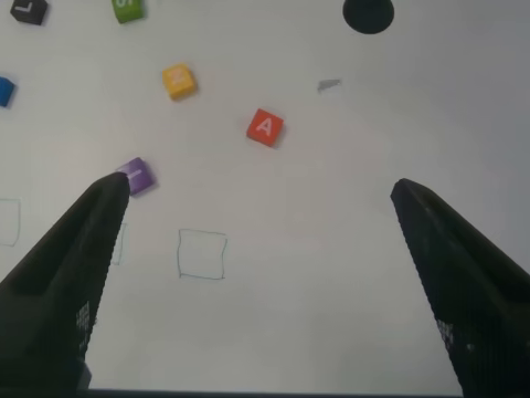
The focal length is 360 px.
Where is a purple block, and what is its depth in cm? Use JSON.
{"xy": [136, 169], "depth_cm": 37.4}
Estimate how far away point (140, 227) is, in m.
0.38
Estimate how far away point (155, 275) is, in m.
0.37
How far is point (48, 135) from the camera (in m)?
0.40
